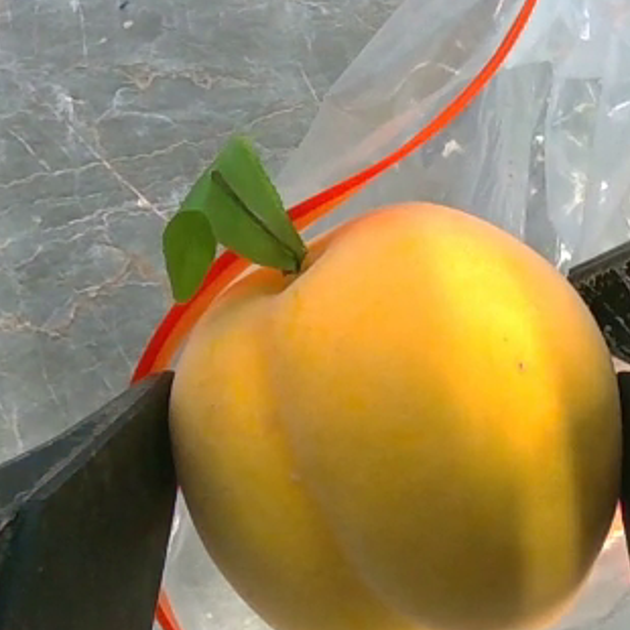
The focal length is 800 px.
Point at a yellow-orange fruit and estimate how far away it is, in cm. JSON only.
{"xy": [399, 413], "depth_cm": 11.1}
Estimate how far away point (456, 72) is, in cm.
36.4
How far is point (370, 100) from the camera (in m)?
0.34
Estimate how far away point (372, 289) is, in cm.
11.8
